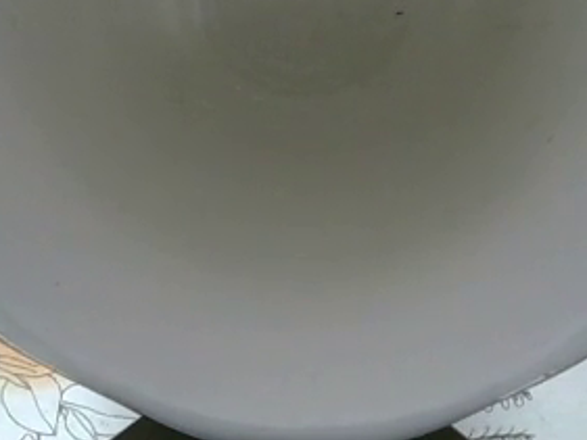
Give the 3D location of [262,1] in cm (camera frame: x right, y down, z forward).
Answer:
(-0.4, -2.8, 10.7)

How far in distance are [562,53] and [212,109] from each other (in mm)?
42

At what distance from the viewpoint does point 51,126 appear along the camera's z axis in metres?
0.08

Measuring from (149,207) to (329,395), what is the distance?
2.7 cm

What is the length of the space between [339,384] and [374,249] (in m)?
0.01

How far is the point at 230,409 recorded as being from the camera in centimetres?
7.7

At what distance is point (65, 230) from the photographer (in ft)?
0.26

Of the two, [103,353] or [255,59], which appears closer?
[103,353]

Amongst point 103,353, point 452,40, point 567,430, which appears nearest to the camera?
point 103,353

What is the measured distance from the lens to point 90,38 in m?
0.09

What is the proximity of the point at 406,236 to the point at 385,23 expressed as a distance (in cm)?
3.5

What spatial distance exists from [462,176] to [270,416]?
1.26 inches

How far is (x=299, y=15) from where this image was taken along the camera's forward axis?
0.11m

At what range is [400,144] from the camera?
9.5 centimetres

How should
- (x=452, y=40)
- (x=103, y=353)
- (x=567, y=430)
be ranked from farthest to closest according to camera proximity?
(x=567, y=430) → (x=452, y=40) → (x=103, y=353)

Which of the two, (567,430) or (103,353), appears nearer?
(103,353)

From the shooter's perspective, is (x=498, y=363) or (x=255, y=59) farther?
(x=255, y=59)

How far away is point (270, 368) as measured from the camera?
0.08 metres

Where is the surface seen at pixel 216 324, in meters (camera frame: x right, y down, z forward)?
(-0.008, 0.010, 0.080)

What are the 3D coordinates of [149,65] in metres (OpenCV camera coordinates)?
(-0.017, -0.018, 0.098)

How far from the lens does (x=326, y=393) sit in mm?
78

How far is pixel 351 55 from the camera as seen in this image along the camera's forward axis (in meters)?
0.11

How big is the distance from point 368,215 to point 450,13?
0.095 ft
